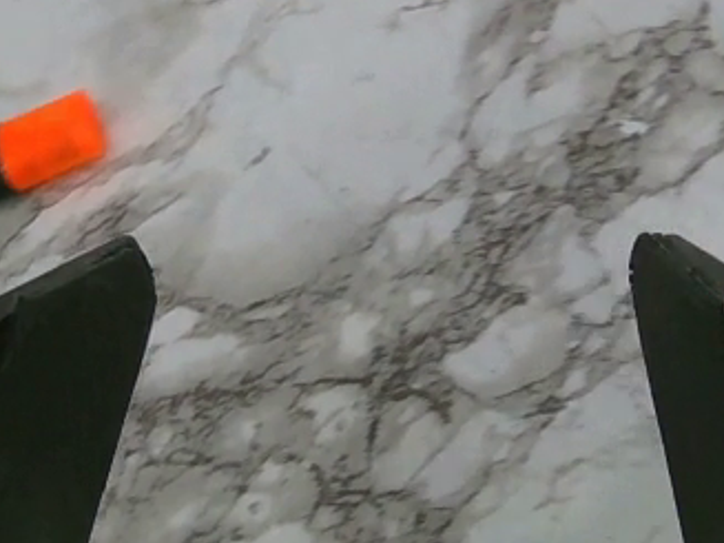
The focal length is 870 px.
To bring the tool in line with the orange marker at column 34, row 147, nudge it left.
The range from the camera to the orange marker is 12 in.
